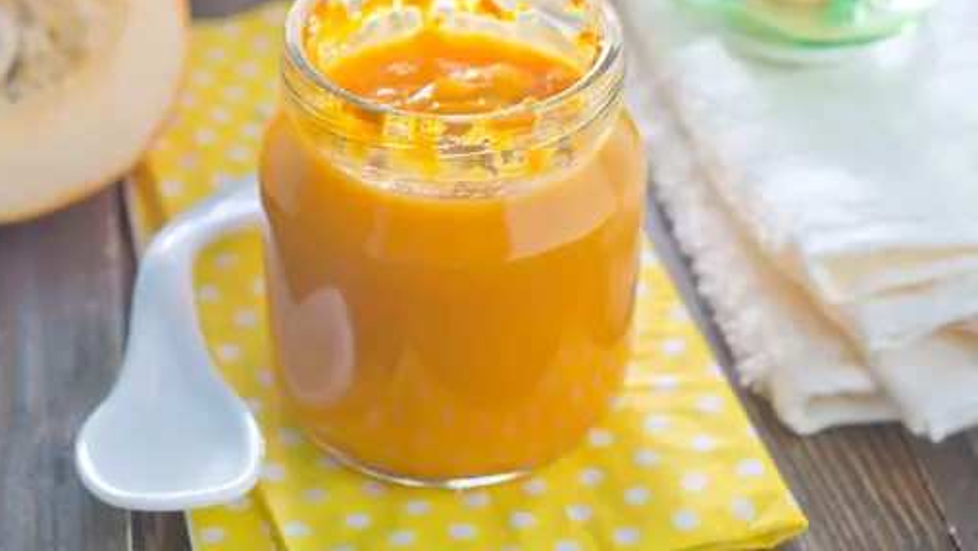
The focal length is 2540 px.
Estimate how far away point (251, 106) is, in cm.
47.7
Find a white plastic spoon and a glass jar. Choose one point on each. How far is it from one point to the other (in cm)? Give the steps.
White plastic spoon: pixel (172, 386), depth: about 39.9 cm
Glass jar: pixel (453, 236), depth: about 37.5 cm
Difference across the image: about 5.0 cm
Depth difference = 39.9 - 37.5 = 2.4 cm
Distance = sqrt(difference across the image^2 + depth difference^2) = sqrt(5.0^2 + 2.4^2) = 5.5 cm
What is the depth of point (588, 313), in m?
0.388
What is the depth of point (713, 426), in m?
0.401
